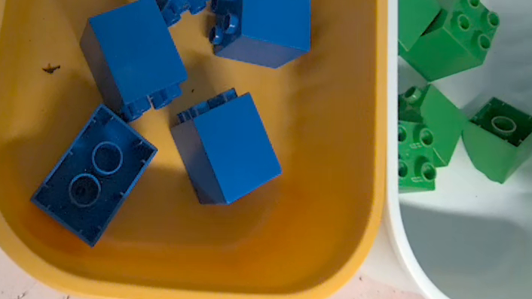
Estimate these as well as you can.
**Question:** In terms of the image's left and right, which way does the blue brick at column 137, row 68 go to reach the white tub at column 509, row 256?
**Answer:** right

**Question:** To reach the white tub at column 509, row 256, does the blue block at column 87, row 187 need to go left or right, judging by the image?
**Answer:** right

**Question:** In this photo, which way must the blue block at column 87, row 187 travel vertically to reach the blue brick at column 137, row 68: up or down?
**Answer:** up

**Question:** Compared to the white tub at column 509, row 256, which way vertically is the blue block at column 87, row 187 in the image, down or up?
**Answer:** up

